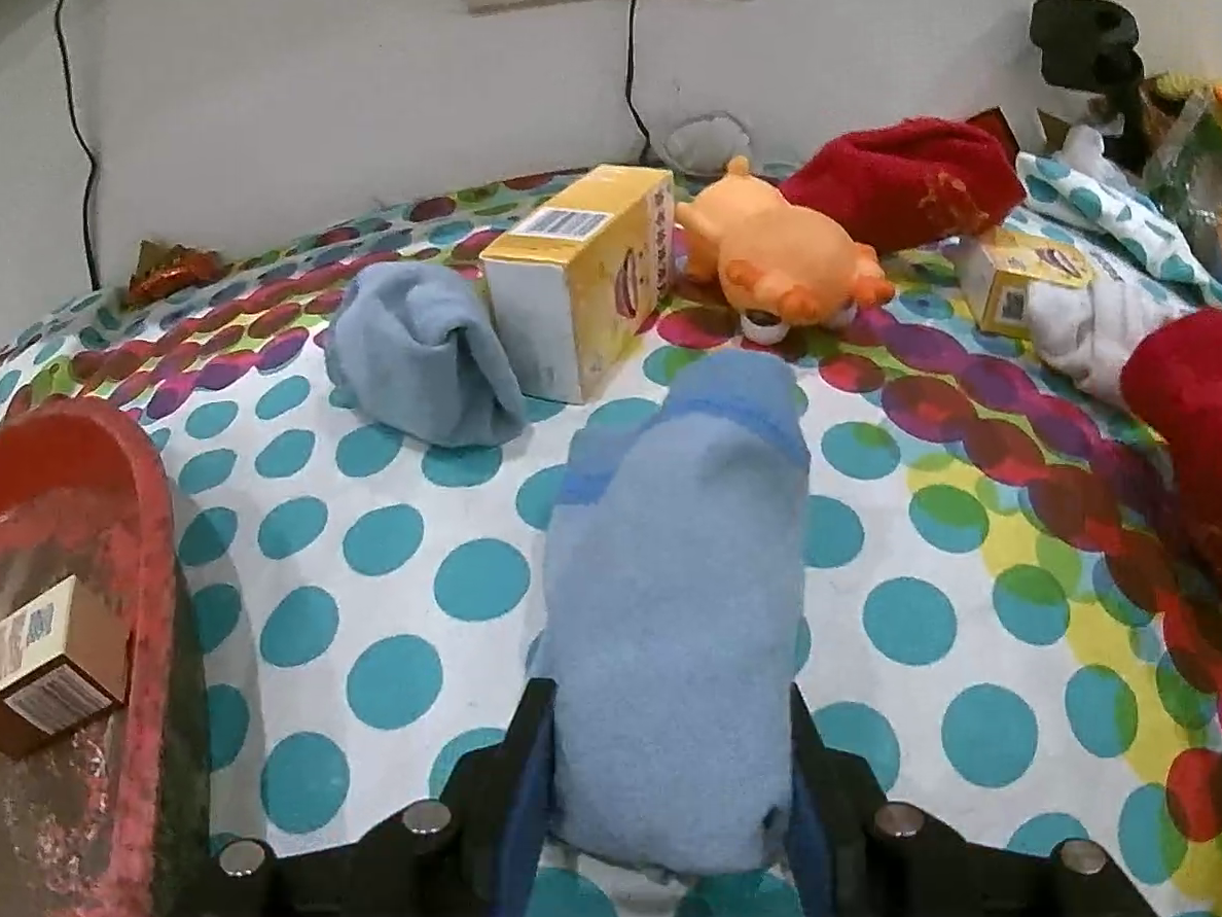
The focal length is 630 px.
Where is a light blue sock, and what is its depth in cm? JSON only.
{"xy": [674, 601], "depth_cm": 9.8}
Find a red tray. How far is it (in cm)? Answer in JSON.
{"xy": [153, 477], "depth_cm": 12.9}
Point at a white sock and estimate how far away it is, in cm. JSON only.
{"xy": [1099, 328], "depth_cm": 17.8}
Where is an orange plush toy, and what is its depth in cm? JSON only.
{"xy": [785, 258], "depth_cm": 18.7}
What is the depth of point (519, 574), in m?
0.154
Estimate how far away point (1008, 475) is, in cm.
17.3
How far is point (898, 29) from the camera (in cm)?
29.5
